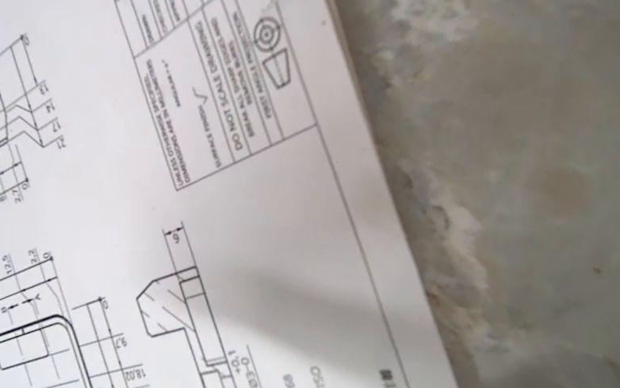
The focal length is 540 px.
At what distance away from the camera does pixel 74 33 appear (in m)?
0.131

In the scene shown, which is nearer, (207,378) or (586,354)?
(586,354)

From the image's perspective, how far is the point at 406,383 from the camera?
108 mm

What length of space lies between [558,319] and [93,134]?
10.9cm

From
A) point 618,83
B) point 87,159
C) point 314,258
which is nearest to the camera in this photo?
point 618,83

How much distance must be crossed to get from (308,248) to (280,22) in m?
0.044

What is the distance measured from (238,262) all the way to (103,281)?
4.3cm

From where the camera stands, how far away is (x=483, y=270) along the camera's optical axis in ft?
0.338

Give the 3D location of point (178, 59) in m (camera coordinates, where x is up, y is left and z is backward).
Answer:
(0.029, 0.031, -0.121)

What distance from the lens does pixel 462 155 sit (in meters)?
0.102

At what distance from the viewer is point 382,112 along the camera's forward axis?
0.347 ft

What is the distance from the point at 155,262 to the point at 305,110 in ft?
0.172

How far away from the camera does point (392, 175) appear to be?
4.18 inches

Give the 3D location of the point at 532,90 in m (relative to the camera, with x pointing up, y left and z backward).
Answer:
(0.016, -0.036, -0.097)

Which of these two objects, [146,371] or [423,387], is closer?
[423,387]

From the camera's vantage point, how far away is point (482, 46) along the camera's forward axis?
0.323ft

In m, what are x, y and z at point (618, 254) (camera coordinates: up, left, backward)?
(-0.009, -0.049, -0.095)

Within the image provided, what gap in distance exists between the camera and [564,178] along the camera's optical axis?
96mm

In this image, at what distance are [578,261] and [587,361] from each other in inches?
0.63

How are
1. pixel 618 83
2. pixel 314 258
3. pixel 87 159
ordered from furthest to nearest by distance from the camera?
pixel 87 159 > pixel 314 258 > pixel 618 83

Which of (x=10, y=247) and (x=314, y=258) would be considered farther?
(x=10, y=247)

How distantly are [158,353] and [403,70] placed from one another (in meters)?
0.087

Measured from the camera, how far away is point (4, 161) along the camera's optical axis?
14.6 cm
